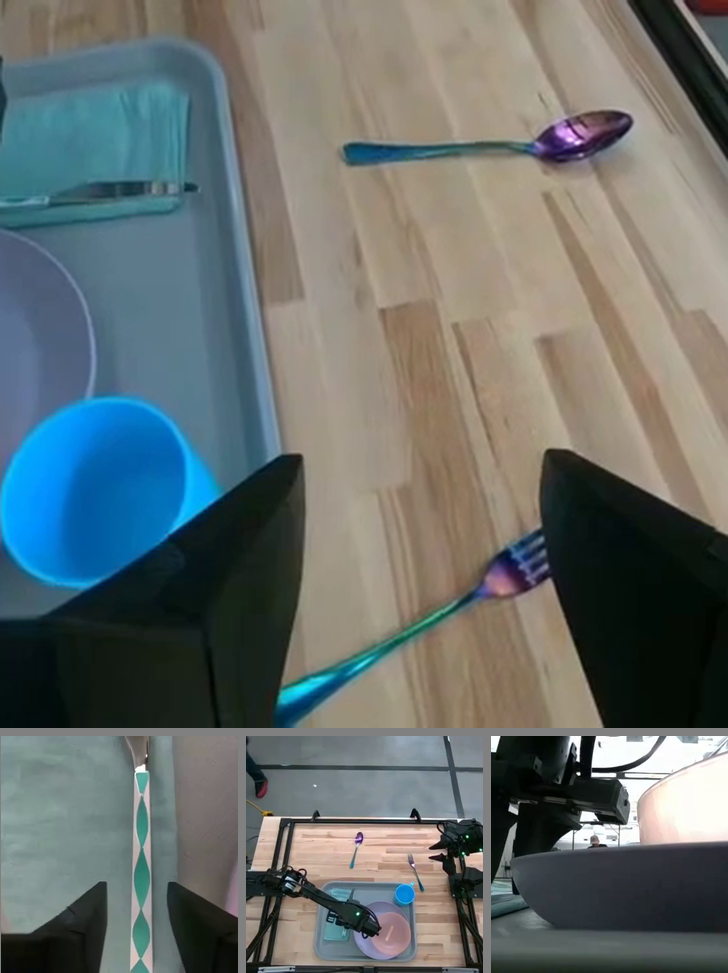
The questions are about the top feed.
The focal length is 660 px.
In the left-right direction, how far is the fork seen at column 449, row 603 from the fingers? Best guess: 3.8cm to the right.
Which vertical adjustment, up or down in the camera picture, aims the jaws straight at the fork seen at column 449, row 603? Down, as the camera sees it.
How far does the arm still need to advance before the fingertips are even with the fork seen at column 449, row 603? Estimated 18.7cm.
